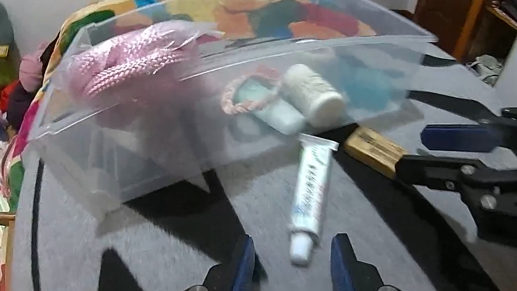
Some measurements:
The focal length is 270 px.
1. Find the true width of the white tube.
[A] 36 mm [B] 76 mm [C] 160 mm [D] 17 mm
D
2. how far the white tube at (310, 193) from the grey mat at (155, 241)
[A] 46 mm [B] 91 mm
B
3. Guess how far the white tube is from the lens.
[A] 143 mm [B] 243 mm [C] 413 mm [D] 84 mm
A
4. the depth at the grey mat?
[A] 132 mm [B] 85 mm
A
